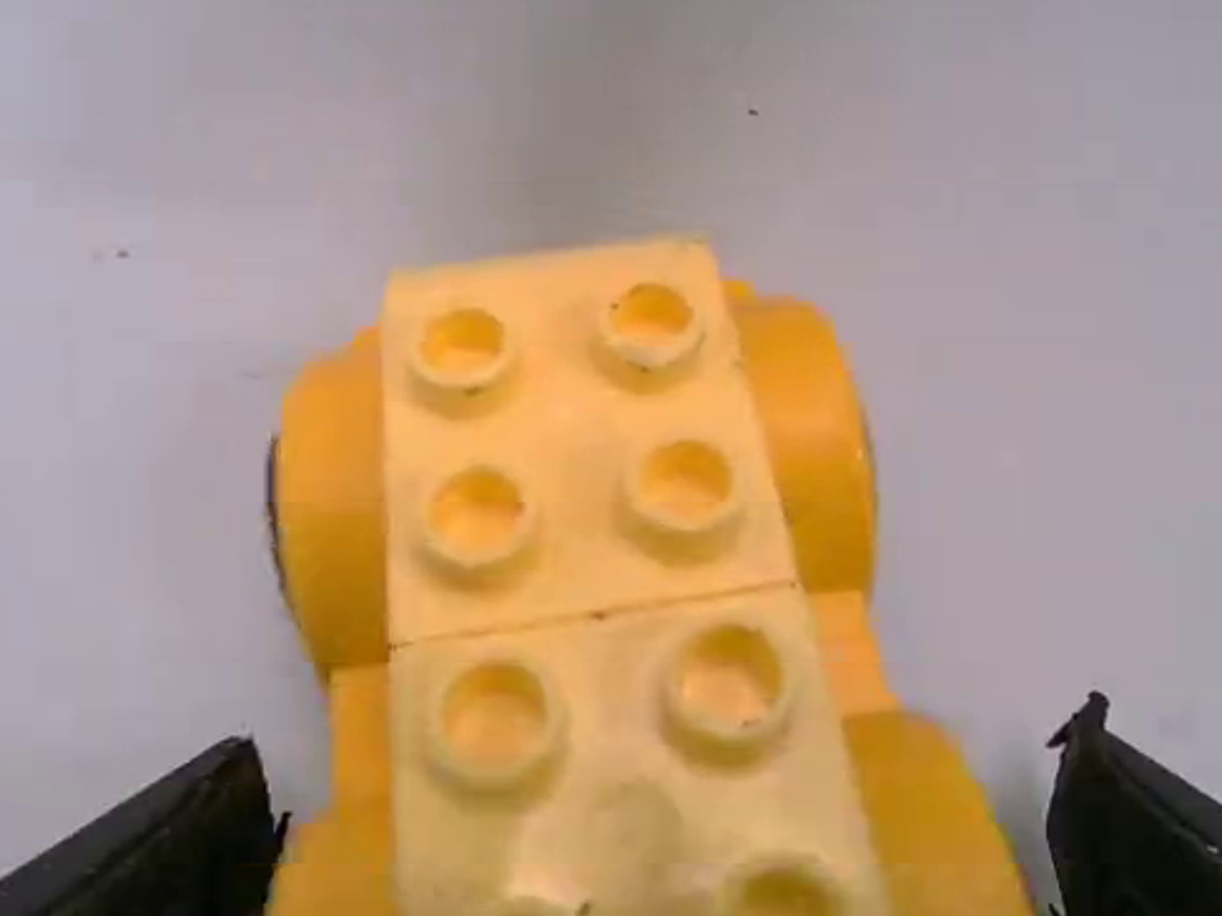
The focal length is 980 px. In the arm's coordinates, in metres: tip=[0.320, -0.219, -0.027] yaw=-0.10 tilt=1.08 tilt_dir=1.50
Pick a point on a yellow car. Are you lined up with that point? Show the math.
Yellow car: pixel (613, 611)
Spot straight below the gripper: (661, 786)
Offset right in the picture ≈ -0.001 m
Offset up in the picture ≈ 0.004 m
Picture right, in the arm's axes = (cos(yaw), sin(yaw)) = (cos(-0.10), sin(-0.10)) = (0.995, -0.100)
Picture up, in the arm's axes = (-sin(yaw), cos(yaw)) = (0.100, 0.995)
Move = offset right × picture right + offset up × picture up = -0.001 × (0.995, -0.100) + 0.004 × (0.100, 0.995) = (-0.001, 0.004) m
New position = tip + move = (0.320, -0.219) + (-0.001, 0.004) = (0.319, -0.215) m
Distance to move = √((-0.001)² + 0.004²) = 0.004 m
Lined up (within 0.02 m)? 0.004 < 0.02, so yes
